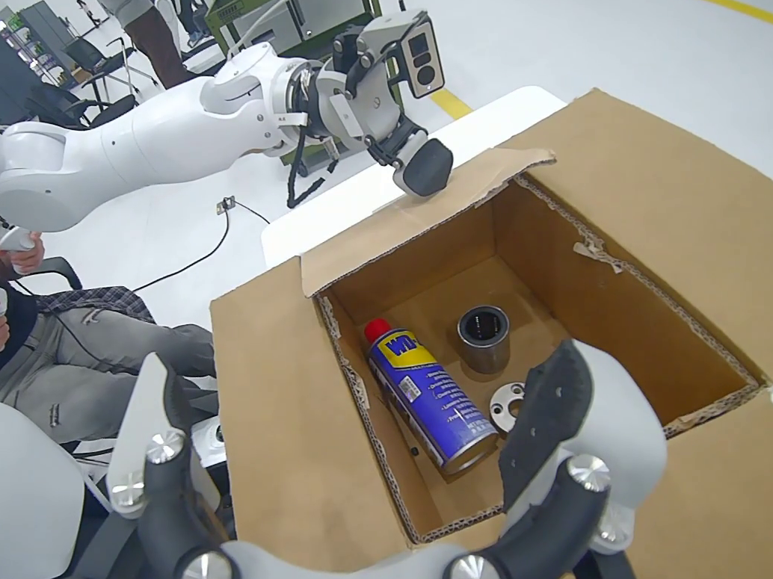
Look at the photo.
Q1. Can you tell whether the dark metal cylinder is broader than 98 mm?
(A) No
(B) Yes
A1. (A) No

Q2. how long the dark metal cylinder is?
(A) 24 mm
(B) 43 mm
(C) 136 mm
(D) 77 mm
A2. (D) 77 mm

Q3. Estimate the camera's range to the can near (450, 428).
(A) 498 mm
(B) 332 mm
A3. (B) 332 mm

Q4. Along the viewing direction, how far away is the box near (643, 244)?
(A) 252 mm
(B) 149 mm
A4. (A) 252 mm

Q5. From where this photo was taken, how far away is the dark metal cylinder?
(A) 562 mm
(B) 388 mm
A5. (B) 388 mm

